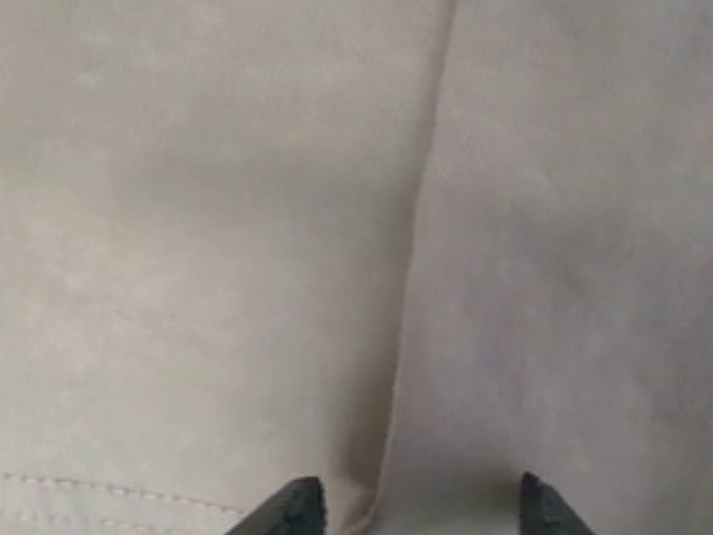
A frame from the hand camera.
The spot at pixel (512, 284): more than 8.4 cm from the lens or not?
yes

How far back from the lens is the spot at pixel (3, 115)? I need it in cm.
~13.2 cm

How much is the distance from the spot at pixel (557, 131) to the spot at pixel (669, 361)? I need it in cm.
~3.9 cm

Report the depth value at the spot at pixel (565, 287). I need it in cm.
~14.0 cm

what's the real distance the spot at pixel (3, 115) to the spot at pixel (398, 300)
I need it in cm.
~5.5 cm

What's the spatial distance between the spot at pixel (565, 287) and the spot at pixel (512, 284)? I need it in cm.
~0.7 cm

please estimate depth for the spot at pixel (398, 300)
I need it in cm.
~14.7 cm

